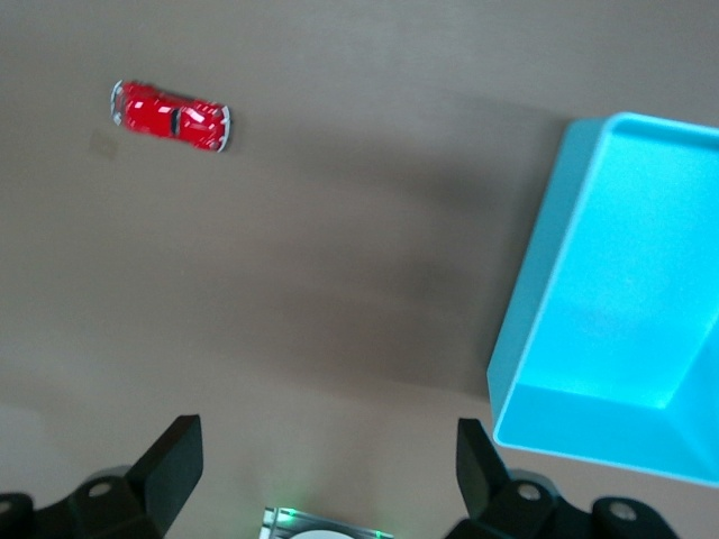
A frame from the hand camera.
closer to camera: the spot at (489, 107) or the spot at (18, 356)?
Answer:
Closer: the spot at (489, 107)
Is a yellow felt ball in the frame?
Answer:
Nope
What depth would a depth sensor at the camera report for the spot at (594, 454)?
Answer:
431 mm.
